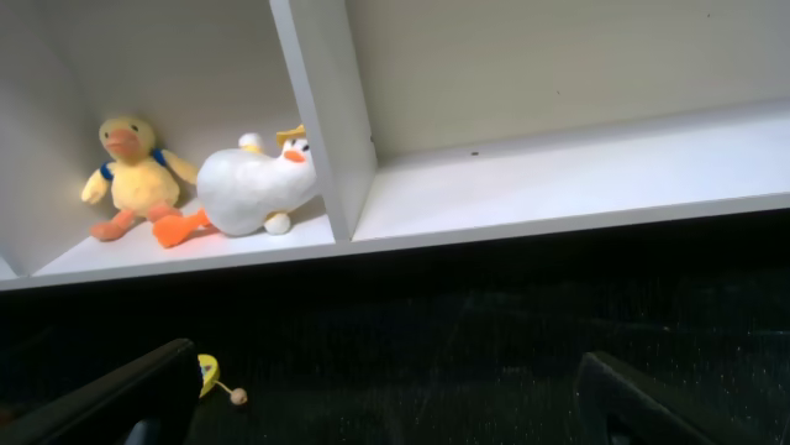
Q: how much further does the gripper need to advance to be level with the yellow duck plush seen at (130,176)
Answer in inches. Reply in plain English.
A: The forward offset of the yellow duck plush seen at (130,176) from the gripper's fingertips along the gripper's axis is 12.5 inches.
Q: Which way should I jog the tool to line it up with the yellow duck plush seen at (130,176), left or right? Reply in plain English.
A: To center on the yellow duck plush seen at (130,176), the arm must translate left.
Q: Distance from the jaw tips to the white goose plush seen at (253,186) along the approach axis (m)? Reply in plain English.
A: The forward offset of the white goose plush seen at (253,186) from the gripper's fingertips along the gripper's axis is 0.237 metres.
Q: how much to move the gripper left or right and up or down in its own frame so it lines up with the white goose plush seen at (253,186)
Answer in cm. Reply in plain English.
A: To line the gripper up with the white goose plush seen at (253,186) in its own frame, it should move 12.1 centimetres left and 5.6 centimetres down.
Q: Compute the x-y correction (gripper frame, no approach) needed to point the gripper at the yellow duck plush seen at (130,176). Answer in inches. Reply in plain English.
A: The sideways and vertical offset from the gripper's axis to the yellow duck plush seen at (130,176) is 11.1 inches left and 3.1 inches down.
